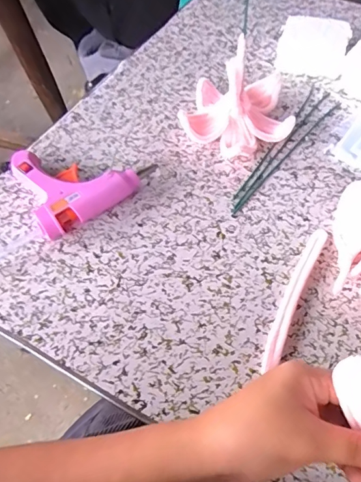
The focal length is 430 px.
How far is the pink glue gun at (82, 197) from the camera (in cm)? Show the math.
Edge pixels: (13, 175), (139, 175)
Real span ≈ 12.6 cm
Apparent span = 139 - 13 = 126 px
Depth = focal length × real span / apparent span = 430 × 12.6 / 126 = 43.0 cm
